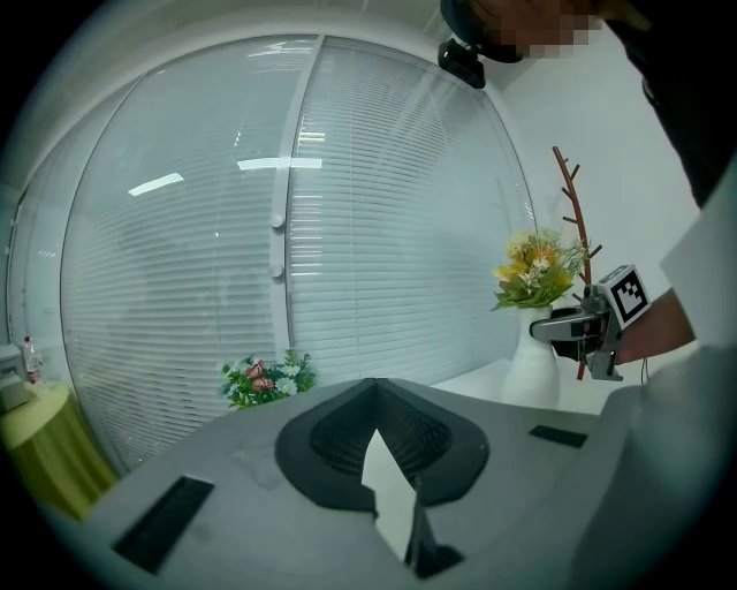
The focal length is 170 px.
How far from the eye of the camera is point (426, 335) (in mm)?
454

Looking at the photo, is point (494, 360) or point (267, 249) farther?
point (494, 360)

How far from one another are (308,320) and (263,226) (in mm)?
231

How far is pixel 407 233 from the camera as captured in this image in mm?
434

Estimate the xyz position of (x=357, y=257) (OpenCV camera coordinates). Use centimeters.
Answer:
(-2.9, -8.6, 39.6)

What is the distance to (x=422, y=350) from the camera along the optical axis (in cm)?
45.0

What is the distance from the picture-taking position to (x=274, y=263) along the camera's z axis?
1.113ft

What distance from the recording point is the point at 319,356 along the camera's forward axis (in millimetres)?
373

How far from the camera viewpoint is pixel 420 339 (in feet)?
1.472

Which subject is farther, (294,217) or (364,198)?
(364,198)

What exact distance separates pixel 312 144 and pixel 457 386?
2.542ft

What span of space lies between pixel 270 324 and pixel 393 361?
0.305m

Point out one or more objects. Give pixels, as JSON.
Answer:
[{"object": "red branch", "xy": [574, 219]}]

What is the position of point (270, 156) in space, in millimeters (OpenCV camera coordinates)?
(-246, -340, 325)

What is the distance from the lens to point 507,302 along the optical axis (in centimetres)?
24.0

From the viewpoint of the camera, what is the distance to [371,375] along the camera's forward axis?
0.406 metres

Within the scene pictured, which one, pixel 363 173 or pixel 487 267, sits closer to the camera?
pixel 363 173

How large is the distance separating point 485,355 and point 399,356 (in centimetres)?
35.3
